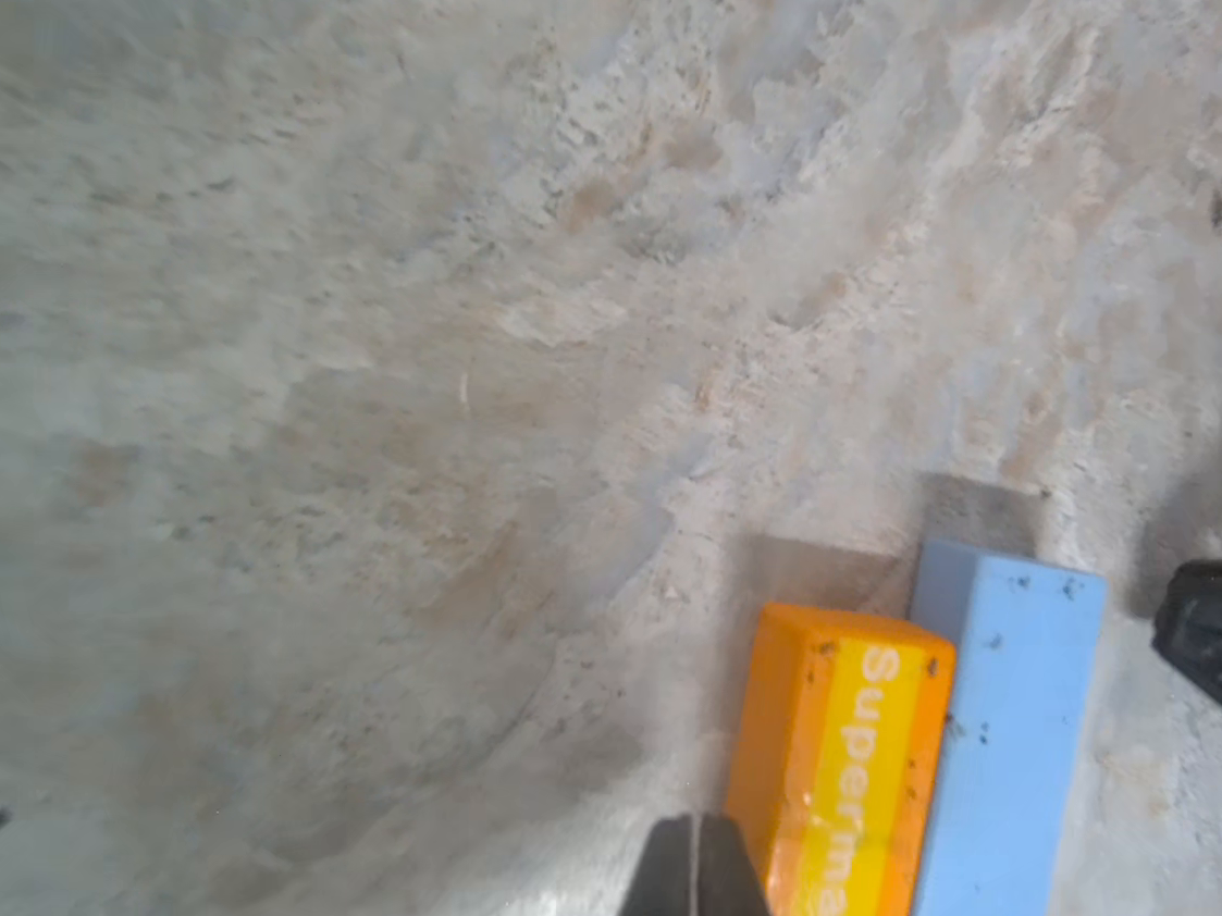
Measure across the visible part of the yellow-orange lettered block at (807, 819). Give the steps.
Physical size ≈ 3.0 cm
Endpoints: (727, 805), (921, 840)
Size in the image = √((921 - 727)² + (840 - 805)²) = 197 px
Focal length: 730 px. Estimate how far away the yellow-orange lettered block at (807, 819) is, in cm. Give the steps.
Distance from the camera = focal length × physical size / size in the image = 730 × 3.0 / 197 = 11.1 cm
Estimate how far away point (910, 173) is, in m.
0.123
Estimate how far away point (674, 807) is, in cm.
11.3
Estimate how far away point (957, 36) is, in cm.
12.5
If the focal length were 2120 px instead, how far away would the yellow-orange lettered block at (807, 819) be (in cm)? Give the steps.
Distance from the camera = focal length × physical size / size in the image = 2120 × 3.0 / 197 = 32.3 cm
